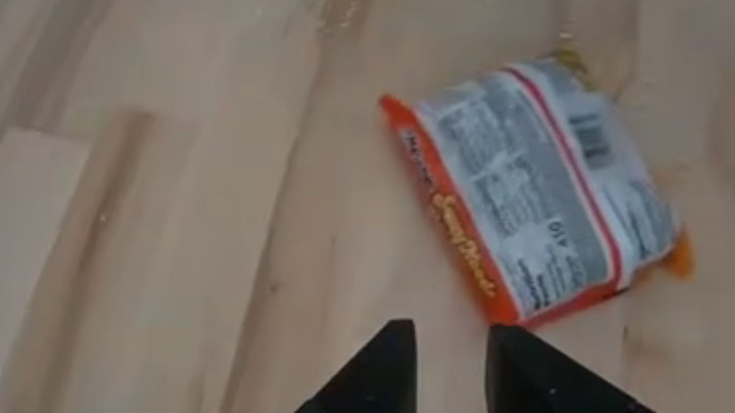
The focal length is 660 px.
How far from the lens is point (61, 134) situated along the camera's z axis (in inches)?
12.95

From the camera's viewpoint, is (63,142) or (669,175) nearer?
(63,142)

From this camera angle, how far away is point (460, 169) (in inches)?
12.59

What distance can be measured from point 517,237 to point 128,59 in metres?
0.219

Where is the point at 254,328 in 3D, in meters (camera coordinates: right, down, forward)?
(-0.052, 0.057, 0.303)

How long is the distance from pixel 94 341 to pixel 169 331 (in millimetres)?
32

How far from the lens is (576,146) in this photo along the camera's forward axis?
330 millimetres

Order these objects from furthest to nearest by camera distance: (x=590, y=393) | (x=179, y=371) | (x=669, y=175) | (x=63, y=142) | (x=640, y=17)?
(x=640, y=17), (x=669, y=175), (x=63, y=142), (x=179, y=371), (x=590, y=393)

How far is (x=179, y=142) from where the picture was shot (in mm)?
335

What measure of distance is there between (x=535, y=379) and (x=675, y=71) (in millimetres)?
374

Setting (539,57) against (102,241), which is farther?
(539,57)

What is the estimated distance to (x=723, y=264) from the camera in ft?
1.145

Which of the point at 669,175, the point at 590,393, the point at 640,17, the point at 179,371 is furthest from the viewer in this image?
the point at 640,17

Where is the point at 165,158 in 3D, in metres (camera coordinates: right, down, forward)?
(-0.099, -0.023, 0.331)

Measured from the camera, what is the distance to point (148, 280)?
306mm

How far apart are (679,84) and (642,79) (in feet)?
0.079

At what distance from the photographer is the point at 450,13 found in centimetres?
39.0

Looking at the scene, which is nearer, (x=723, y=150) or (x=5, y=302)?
(x=5, y=302)

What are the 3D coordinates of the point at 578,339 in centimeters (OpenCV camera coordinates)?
(10.6, 6.7, 32.2)

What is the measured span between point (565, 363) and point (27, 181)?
0.300 m

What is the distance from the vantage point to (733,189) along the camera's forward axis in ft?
1.211

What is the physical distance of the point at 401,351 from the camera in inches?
3.64

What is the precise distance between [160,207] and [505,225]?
0.542ft
